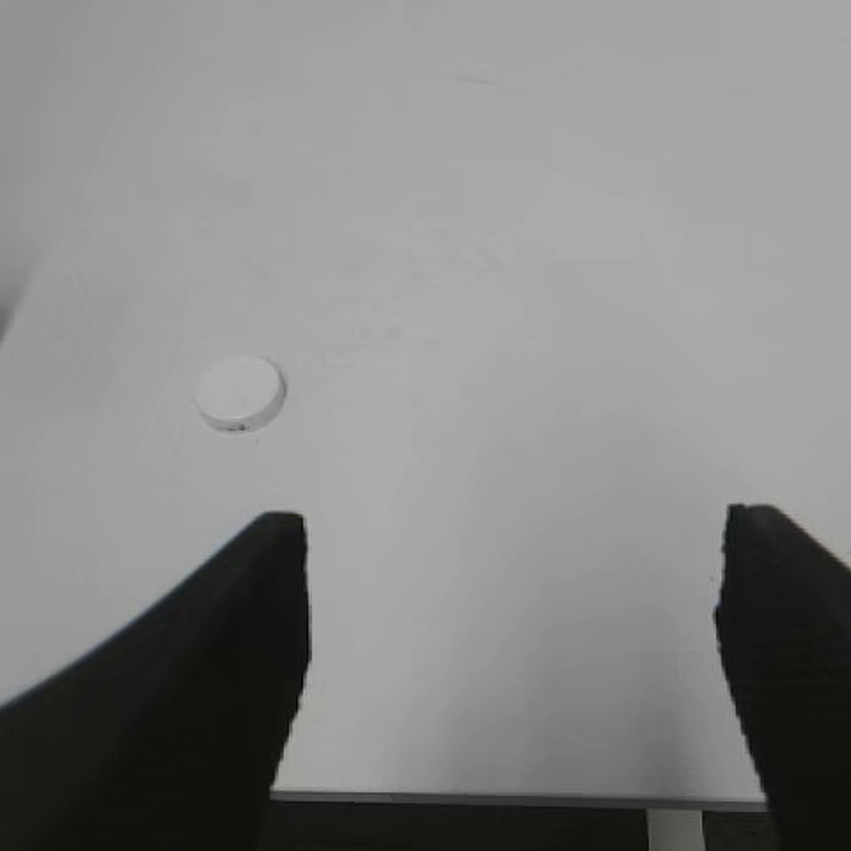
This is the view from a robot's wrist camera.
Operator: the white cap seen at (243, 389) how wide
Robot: Best guess: 1.6 inches.
